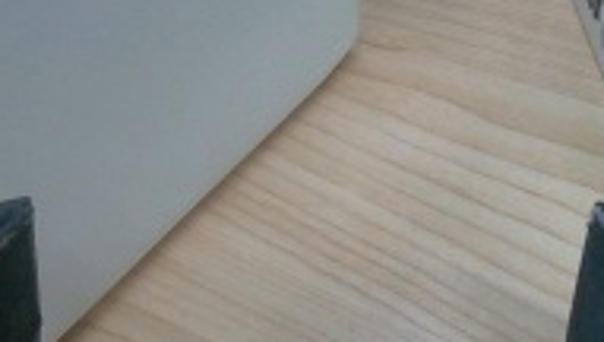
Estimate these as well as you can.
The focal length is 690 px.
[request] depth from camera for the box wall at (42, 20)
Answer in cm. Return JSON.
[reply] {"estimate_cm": 10.8}
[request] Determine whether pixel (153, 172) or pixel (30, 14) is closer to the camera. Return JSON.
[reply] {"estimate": "pixel (30, 14)"}
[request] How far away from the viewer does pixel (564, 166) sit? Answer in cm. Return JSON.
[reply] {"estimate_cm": 17.6}
